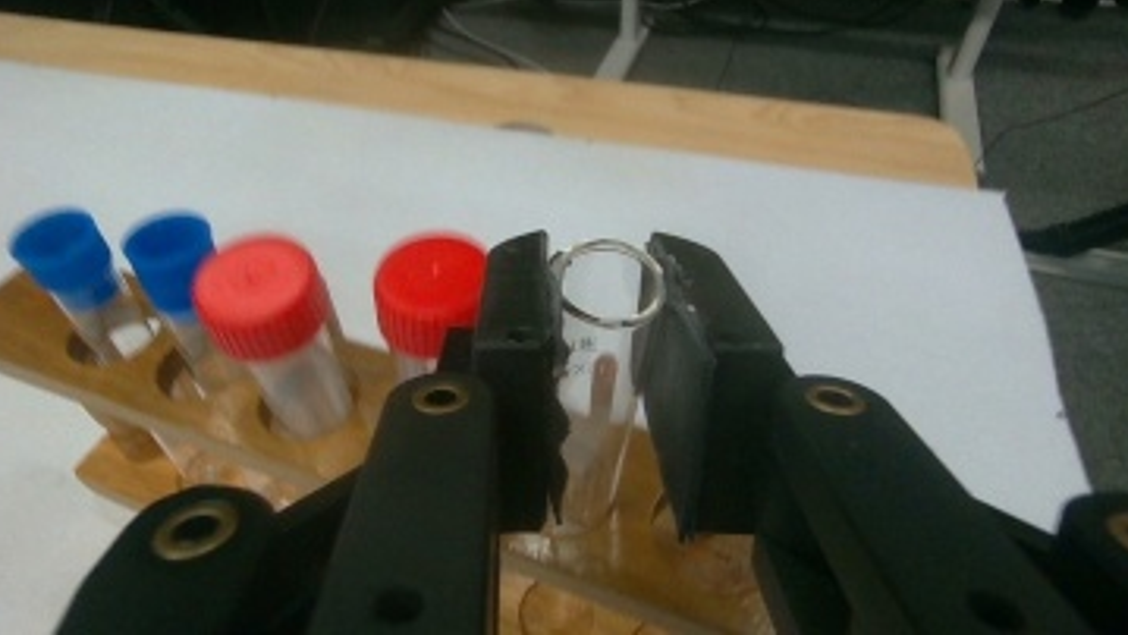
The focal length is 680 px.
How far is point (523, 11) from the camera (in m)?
1.911
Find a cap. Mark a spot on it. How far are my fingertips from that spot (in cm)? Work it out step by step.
Where the fingertips would meet: pixel (583, 309), depth ≈ 11.2 cm
Cap: pixel (432, 268), depth ≈ 11.4 cm
Ahead = object depth - fingertip depth = 11.4 - 11.2 = 0.2 cm
Right of the fingertips ≈ -2.5 cm
Down from the fingertips ≈ -0.7 cm
Total distance = √(ahead² + right² + down²) = √(0.2² + (-2.5)² + (-0.7)²) = 2.6 cm
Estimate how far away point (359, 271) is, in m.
0.304
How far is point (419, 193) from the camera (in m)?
0.343
